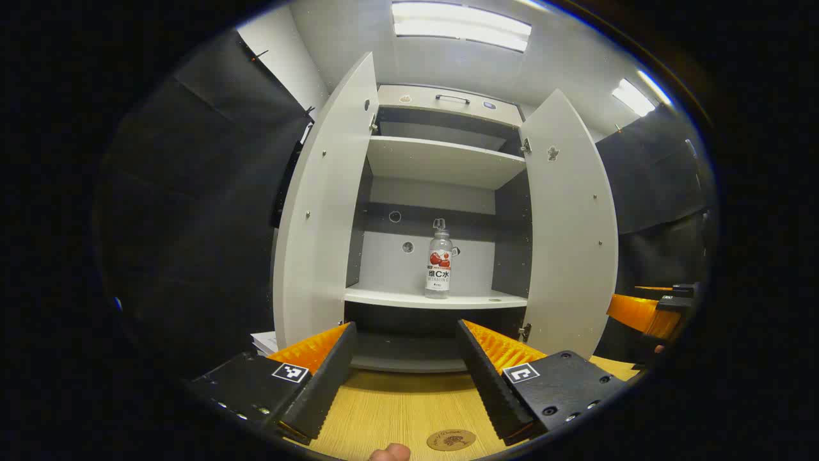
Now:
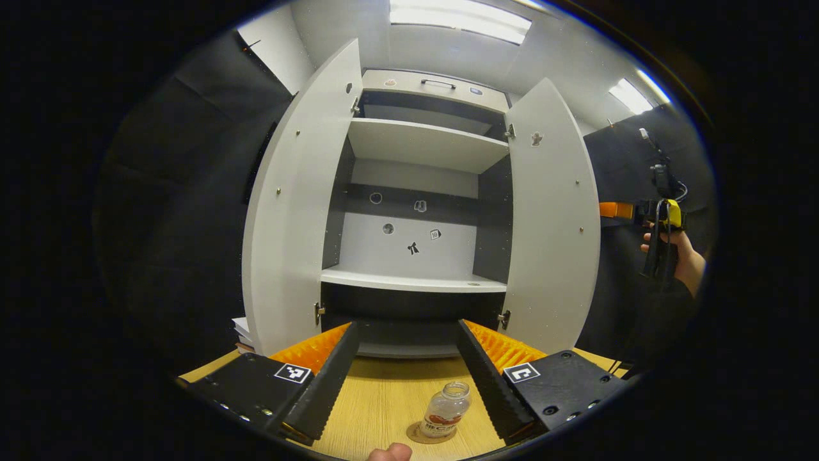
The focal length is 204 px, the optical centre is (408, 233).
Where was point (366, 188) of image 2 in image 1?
[385, 207]
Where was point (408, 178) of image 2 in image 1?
[427, 195]
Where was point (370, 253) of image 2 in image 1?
[390, 272]
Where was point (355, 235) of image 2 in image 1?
[375, 254]
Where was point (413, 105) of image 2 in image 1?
[429, 116]
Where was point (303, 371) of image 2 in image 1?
on the gripper
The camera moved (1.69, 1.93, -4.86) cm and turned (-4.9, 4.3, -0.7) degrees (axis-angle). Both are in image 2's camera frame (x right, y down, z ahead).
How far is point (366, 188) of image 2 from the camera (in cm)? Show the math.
Match in image 1: (385, 207)
Lens distortion: small
Corrected for the turn = (385, 207) rotated by (4.9, -4.3, 0.7) degrees = (369, 188)
Parallax in x = 369 - 366 = 3 px, too small to triangulate
Depth ~ 67.6 cm
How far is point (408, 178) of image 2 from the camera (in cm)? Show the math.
Match in image 1: (427, 195)
Lens distortion: too large to triangulate
Depth ~ 69.0 cm
